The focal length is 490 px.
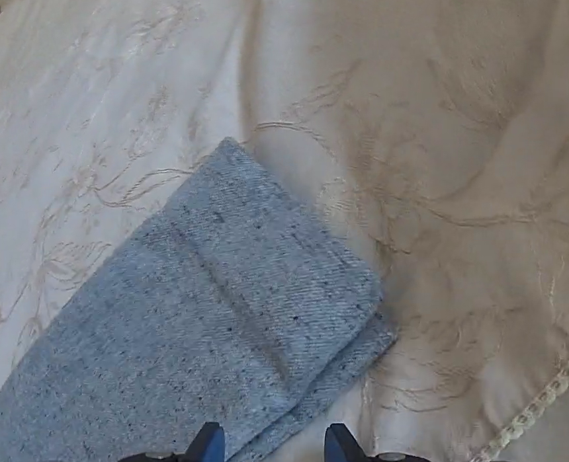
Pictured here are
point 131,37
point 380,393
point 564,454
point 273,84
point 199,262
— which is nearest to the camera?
point 564,454

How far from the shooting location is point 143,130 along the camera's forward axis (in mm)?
359

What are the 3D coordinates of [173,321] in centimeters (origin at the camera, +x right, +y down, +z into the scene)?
(-5.3, 4.2, 22.6)

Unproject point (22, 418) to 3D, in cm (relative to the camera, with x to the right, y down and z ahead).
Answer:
(-16.7, 11.2, 26.3)

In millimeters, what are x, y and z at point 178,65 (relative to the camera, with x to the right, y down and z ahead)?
(-84, -138, 381)

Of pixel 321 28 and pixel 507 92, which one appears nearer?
pixel 507 92

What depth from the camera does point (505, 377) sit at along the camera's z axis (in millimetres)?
132

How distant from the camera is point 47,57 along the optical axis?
802mm

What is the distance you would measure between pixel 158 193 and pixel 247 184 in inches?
3.41

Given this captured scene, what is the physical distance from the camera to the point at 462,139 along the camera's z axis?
174 millimetres

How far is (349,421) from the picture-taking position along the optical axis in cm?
16.7

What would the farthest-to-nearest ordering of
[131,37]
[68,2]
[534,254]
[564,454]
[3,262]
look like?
[68,2] → [131,37] → [3,262] → [534,254] → [564,454]

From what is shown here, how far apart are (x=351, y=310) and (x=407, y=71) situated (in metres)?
0.107

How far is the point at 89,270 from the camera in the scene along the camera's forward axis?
30.7 cm

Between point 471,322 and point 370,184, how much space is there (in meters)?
0.081

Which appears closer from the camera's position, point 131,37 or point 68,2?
point 131,37

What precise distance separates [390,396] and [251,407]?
0.179 feet

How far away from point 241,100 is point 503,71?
177mm

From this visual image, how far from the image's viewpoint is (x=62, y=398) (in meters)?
0.248

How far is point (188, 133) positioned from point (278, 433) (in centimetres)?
21.0

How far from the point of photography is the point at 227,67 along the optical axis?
0.325 metres

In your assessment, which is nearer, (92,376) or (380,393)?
(380,393)

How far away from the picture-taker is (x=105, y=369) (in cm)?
23.7
